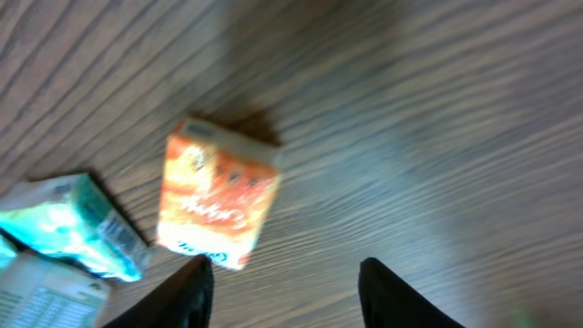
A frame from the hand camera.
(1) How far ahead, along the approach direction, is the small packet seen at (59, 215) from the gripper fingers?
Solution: Roughly 5.4 centimeters.
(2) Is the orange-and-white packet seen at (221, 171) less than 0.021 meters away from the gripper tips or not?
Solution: no
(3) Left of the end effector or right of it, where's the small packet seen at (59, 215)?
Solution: Left.
